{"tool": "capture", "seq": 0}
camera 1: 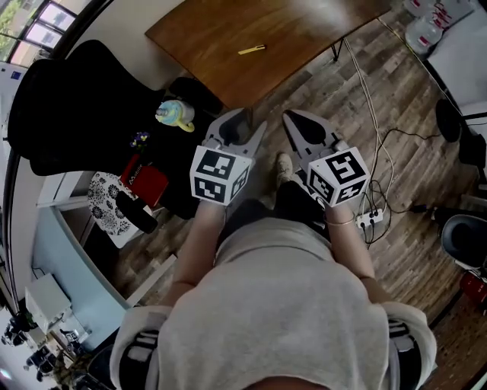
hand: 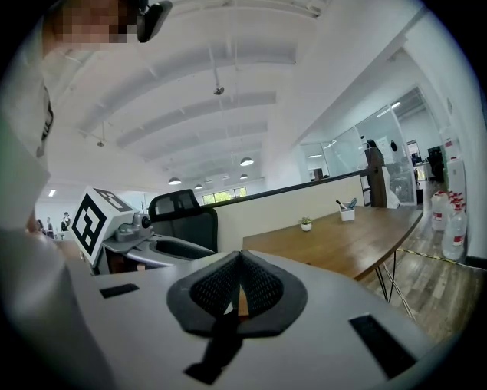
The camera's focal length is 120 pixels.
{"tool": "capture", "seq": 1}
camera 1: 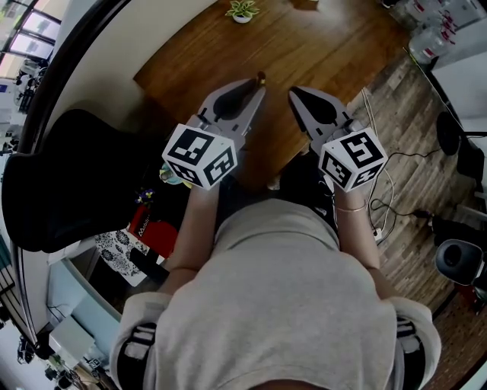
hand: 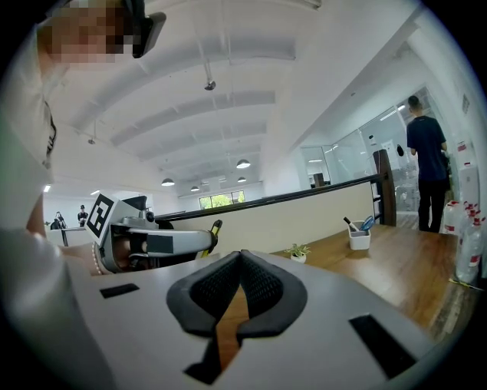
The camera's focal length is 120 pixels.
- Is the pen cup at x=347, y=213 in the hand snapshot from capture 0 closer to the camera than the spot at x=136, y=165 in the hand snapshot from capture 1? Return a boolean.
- True
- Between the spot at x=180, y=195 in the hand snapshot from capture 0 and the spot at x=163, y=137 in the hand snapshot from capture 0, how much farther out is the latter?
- Around 259 cm
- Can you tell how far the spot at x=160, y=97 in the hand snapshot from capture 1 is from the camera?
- Around 191 cm
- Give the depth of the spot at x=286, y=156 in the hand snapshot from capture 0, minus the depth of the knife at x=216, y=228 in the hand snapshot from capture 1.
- 353 cm
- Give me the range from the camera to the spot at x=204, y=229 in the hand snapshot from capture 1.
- Around 60 cm
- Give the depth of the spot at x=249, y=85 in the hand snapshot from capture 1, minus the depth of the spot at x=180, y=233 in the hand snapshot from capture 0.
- 151 cm
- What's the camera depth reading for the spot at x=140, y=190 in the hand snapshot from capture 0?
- Around 416 cm
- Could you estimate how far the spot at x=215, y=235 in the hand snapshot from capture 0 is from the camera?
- Around 71 cm
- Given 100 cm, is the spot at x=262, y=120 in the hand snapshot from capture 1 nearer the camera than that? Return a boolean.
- False
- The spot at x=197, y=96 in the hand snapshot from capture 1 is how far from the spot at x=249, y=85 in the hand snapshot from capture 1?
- Around 131 cm
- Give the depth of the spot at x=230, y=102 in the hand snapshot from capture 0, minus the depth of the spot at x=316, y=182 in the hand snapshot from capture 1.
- 58 cm
